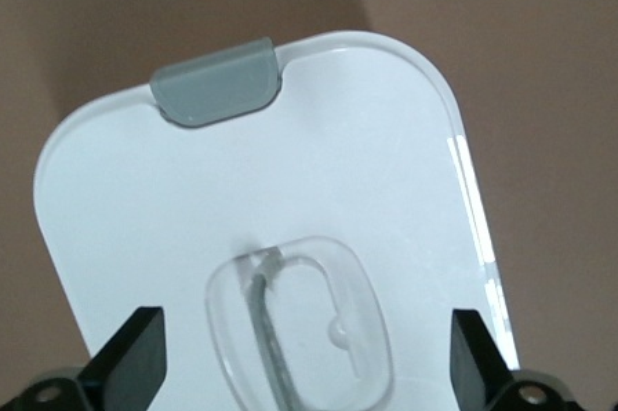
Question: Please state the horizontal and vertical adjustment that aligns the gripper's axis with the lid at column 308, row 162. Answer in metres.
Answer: 0.007 m left, then 0.040 m up

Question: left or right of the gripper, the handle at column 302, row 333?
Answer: left

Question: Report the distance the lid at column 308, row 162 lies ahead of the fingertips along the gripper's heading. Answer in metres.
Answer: 0.124 m

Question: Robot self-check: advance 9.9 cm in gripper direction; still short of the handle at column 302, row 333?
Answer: yes

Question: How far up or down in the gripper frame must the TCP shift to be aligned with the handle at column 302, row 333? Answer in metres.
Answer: 0.062 m down

